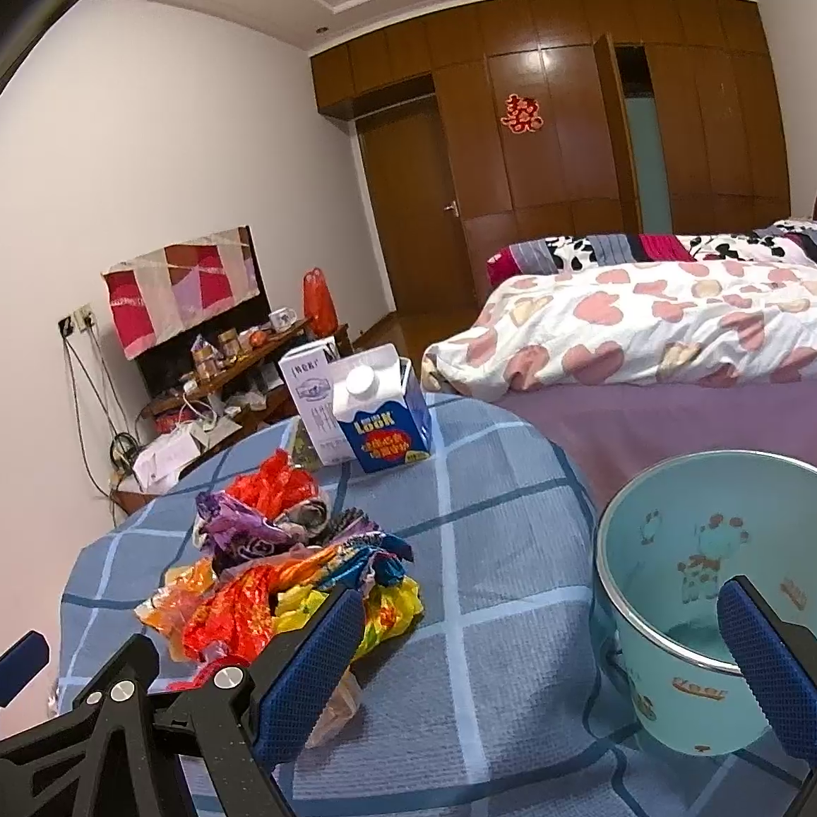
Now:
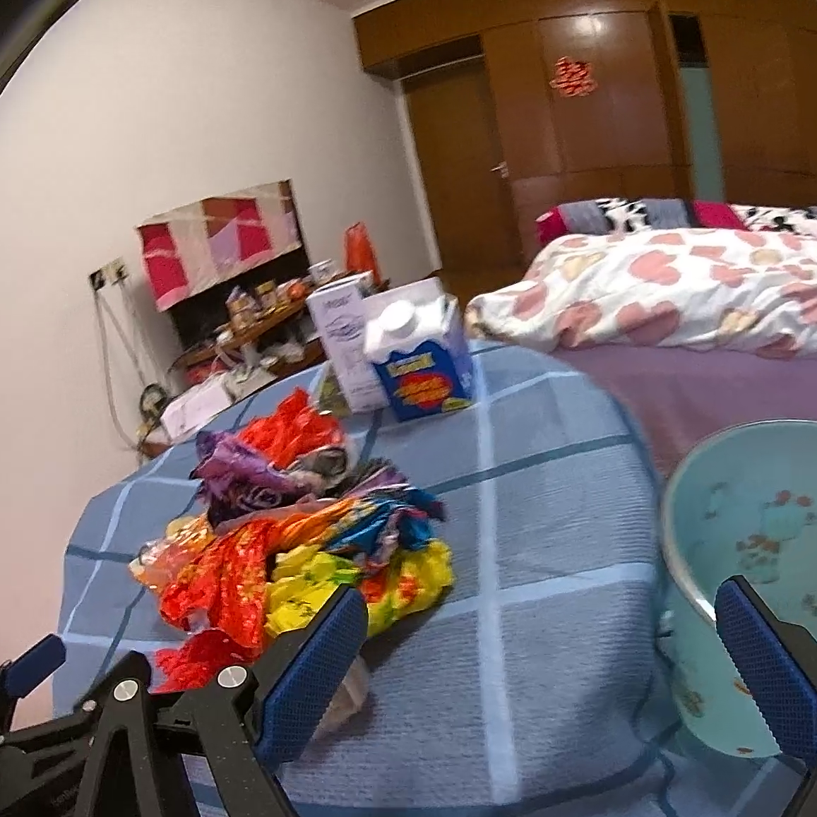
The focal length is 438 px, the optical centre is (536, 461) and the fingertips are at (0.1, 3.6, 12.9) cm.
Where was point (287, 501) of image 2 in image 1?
[280, 550]
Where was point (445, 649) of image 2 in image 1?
[421, 664]
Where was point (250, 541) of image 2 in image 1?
[254, 584]
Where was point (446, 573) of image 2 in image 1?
[417, 604]
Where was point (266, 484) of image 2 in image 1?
[262, 536]
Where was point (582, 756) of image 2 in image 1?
[538, 744]
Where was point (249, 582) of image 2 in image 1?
[257, 617]
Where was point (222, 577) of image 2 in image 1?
[235, 614]
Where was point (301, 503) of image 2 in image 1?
[293, 551]
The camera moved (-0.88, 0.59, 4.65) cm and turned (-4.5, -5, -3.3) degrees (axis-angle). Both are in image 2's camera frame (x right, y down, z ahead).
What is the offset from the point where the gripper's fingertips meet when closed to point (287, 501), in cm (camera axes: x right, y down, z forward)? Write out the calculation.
Match in image 1: (280, 550)
Lens distortion: too large to triangulate
Depth ≈ 20.5 cm
Right of the camera ≈ -13.3 cm
Down from the camera ≈ 2.1 cm
From the fingertips = (right, down, depth) - fingertips = (-13.3, 2.1, 20.5) - (0.1, 3.6, 12.9) = (-13.4, -1.5, 7.6) cm
If I closed now, would that point be between the fingertips? no
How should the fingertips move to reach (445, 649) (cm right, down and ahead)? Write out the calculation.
Match in image 1: (421, 664)
Lens distortion: too large to triangulate
Depth ≈ 18.3 cm
Right of the camera ≈ -4.1 cm
Down from the camera ≈ 8.5 cm
From the fingertips = (right, down, depth) - fingertips = (-4.1, 8.5, 18.3) - (0.1, 3.6, 12.9) = (-4.2, 4.9, 5.4) cm
If I closed now, would that point be between the fingertips? no
